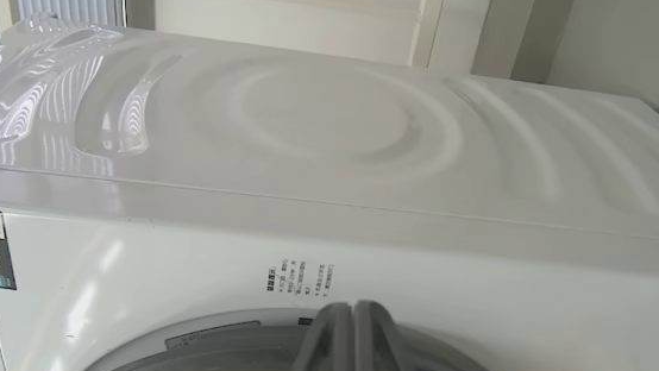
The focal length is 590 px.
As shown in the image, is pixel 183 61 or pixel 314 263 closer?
pixel 314 263

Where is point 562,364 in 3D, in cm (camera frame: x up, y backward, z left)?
(-14.6, -45.8, -19.2)

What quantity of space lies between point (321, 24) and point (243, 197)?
998 millimetres

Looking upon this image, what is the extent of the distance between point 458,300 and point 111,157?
307 millimetres

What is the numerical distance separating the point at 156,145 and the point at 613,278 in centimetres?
39.2

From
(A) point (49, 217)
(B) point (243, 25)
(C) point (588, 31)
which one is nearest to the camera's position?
(A) point (49, 217)

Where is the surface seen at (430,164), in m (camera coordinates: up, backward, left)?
(0.018, -0.563, -0.097)

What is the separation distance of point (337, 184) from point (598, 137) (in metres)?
0.375

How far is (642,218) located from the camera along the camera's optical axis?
1.731 feet

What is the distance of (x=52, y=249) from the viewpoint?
0.415 m

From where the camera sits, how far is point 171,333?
443mm

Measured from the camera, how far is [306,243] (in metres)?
0.422

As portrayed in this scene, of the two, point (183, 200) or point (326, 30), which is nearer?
point (183, 200)

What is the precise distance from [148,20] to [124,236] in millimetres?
1095

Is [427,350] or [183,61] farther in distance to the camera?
[183,61]

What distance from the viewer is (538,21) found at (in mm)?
1176

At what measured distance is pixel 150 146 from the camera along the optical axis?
52.1 centimetres

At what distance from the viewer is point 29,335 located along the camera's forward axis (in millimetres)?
444

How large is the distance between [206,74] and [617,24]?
2.300ft

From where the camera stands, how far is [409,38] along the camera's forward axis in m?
1.401

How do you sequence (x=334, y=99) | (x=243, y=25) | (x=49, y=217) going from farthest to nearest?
(x=243, y=25) → (x=334, y=99) → (x=49, y=217)

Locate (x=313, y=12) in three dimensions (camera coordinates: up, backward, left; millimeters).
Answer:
(383, -1381, 34)

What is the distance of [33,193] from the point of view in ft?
1.402
